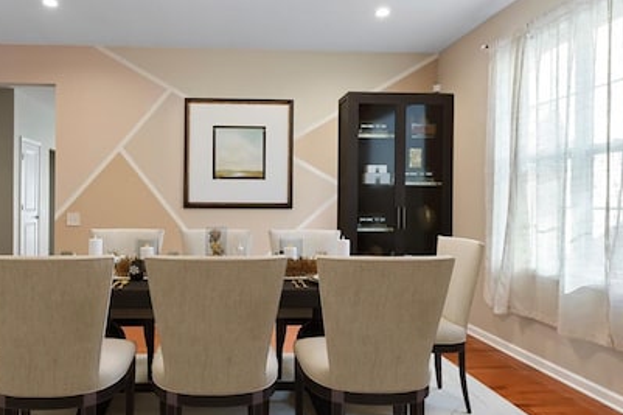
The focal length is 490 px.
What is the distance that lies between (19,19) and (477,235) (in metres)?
4.32

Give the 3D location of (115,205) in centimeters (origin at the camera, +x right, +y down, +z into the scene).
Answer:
(-195, -1, 465)

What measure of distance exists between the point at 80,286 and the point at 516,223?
3197mm

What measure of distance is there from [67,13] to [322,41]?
229cm

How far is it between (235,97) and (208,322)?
3455 mm

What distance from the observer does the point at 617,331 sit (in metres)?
2.99

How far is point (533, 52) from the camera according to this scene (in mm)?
3773

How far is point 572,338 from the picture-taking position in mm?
3388

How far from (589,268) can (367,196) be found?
2.10 metres

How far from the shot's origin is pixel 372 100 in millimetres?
4769

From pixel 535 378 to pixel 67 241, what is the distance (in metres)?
4.08

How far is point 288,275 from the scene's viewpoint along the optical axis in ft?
8.86

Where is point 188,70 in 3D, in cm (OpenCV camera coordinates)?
(-124, -137, 480)

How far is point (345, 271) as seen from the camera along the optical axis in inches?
74.7

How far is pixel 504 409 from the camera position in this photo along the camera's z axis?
2974 millimetres

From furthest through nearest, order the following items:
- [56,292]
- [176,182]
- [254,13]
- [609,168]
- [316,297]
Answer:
1. [176,182]
2. [254,13]
3. [609,168]
4. [316,297]
5. [56,292]

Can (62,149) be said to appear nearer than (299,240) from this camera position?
No

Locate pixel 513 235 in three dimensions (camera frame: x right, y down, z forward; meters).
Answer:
(1.45, 0.21, 3.88)

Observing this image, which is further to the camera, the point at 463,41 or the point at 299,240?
the point at 463,41

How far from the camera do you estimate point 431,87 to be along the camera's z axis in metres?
5.30

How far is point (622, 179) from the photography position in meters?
2.97

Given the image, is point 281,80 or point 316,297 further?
point 281,80

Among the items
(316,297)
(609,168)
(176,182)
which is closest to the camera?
(316,297)
